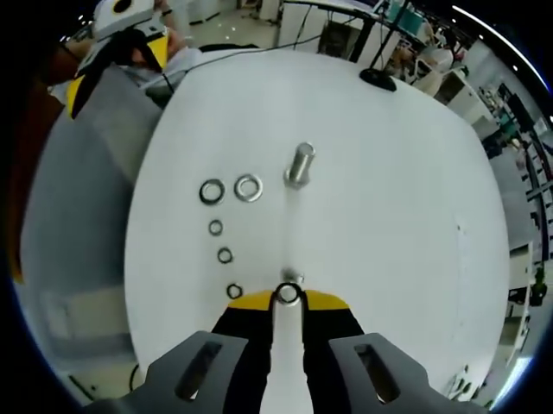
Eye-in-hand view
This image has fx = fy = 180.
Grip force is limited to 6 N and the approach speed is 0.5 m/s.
Q: Please report the distance between the lens and the large bolt located at (300, 165). Use inches.
A: ~7.3 in
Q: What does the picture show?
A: A gripper with yellow-tipped fingers holds a small ring over a white table with bolts and several metal rings.
Q: Not the pixel distance, the real one: how far is the large bolt located at (300, 165) from the point at (327, 72), in inches?
A: ~12.4 in
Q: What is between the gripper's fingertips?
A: A small metal ring
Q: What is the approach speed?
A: 0.5 m/s
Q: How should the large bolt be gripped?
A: Firmly, by its shaft
